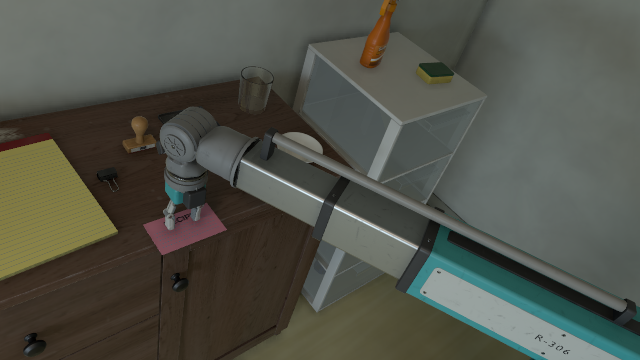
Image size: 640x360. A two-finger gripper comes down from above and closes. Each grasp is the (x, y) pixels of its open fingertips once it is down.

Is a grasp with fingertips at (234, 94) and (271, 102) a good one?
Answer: No

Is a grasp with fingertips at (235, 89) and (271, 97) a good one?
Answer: Yes

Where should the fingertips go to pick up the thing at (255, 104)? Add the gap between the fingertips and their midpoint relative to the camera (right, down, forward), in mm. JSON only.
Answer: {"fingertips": [[236, 88], [270, 96]], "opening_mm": 83, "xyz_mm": [-159, -209, 1129]}

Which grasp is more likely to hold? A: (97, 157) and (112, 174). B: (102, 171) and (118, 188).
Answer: B

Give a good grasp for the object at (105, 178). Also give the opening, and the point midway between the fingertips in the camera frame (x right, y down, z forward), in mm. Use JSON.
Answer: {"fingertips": [[89, 184], [125, 170]], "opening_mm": 73, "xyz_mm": [-405, -6, 898]}

